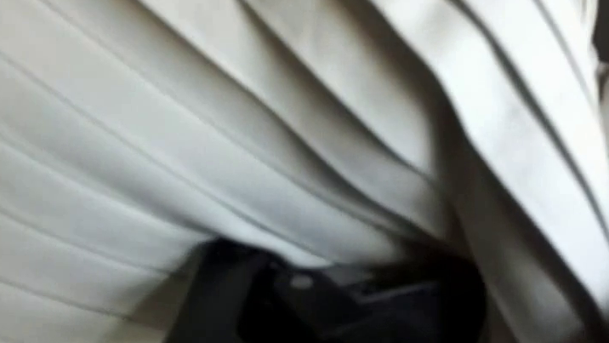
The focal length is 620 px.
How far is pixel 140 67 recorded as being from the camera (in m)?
0.121

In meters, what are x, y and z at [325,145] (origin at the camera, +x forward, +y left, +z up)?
(0.124, -0.004, 0.005)

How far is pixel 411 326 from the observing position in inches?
3.83

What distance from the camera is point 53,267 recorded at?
5.58 inches

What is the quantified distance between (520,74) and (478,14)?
0.014m

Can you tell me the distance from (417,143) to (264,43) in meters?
0.035

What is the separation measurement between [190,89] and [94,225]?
0.125ft

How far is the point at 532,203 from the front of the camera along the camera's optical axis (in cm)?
11.5

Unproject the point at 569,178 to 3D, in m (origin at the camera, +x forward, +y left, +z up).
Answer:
(0.117, -0.051, -0.001)

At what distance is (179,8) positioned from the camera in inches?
4.60

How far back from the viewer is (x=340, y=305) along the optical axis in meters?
0.109

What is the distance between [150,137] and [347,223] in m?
0.044

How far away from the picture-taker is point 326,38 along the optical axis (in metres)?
0.117

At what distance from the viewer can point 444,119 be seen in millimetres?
119

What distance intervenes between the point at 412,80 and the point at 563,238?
0.139 feet

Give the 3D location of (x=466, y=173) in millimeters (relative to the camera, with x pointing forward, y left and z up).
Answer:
(121, -32, 0)

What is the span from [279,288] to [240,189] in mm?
24

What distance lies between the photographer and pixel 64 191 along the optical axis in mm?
132
